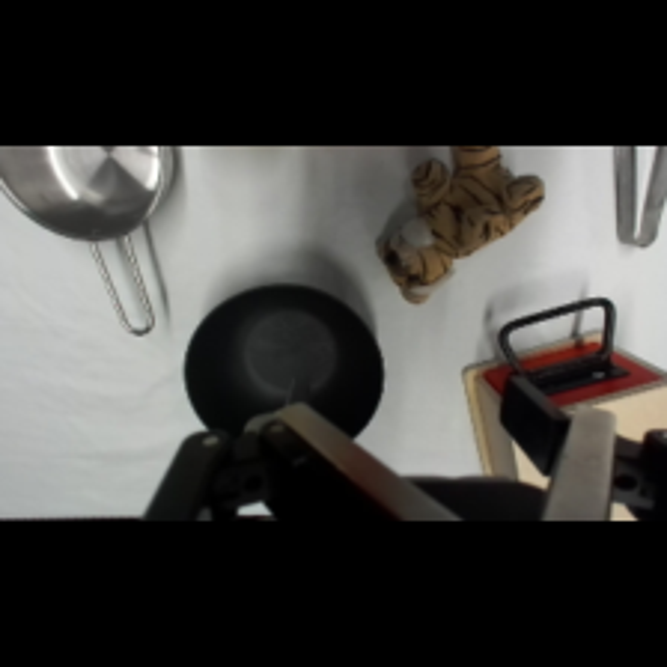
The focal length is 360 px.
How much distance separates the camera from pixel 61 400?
38.5 centimetres

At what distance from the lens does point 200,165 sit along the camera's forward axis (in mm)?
314

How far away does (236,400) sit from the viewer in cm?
36.4

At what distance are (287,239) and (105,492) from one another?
37.2cm

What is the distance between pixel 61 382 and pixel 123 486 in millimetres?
144

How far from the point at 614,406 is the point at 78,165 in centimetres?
49.4

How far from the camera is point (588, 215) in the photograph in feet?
1.115

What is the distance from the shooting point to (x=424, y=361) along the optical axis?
0.386m

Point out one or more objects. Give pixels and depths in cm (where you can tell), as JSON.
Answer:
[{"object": "metal pan", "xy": [96, 186], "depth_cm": 31.5}, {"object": "bowl", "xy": [284, 358], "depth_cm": 37.4}, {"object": "tiger", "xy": [454, 215]}]

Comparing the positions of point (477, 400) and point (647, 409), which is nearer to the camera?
point (647, 409)

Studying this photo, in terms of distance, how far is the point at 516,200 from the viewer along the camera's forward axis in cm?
25.2

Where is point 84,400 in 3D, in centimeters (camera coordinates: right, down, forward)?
(-26.8, 6.7, 38.6)

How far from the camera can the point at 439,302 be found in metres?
0.364

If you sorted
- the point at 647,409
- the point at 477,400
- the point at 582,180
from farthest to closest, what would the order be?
the point at 477,400
the point at 582,180
the point at 647,409

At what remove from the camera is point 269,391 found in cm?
38.4

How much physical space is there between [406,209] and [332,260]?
0.083 meters

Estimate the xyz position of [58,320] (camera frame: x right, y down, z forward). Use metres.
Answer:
(-0.273, -0.018, 0.355)

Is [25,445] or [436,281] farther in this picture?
[25,445]
